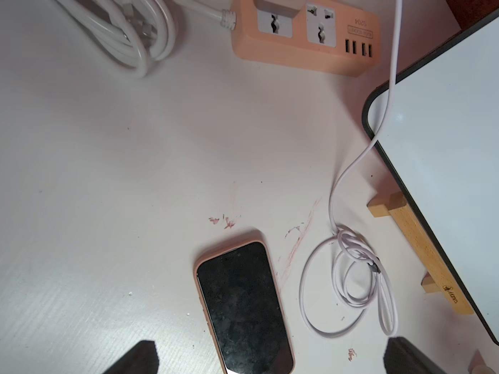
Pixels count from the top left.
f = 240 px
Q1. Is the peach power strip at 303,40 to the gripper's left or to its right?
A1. I'd say right.

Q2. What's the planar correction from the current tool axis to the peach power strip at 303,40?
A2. It's 2.9 cm right and 12.1 cm up in the gripper's frame.

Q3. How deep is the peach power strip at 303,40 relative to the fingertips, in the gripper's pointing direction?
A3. Around 20.8 cm forward.

